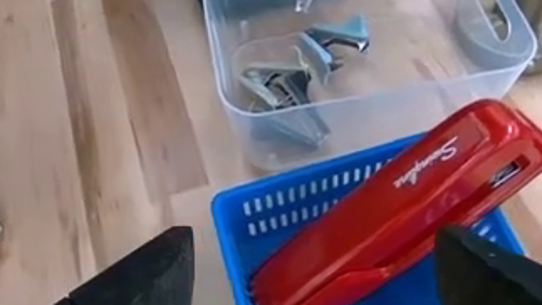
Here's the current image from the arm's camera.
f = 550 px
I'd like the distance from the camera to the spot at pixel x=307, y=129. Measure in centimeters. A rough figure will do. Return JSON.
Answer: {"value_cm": 34}
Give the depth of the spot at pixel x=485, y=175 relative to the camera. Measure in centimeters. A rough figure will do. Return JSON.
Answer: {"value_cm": 25}
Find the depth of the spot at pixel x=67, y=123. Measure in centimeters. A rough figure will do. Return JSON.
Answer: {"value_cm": 42}
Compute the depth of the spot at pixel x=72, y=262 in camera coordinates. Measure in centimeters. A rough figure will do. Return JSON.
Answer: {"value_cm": 36}
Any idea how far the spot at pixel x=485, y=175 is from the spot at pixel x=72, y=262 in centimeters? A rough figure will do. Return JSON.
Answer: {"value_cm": 26}
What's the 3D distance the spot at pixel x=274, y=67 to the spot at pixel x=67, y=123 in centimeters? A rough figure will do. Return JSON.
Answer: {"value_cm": 16}
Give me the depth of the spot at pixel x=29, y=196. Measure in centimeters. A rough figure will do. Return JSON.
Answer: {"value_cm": 39}
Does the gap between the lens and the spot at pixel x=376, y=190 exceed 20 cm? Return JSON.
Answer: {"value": true}
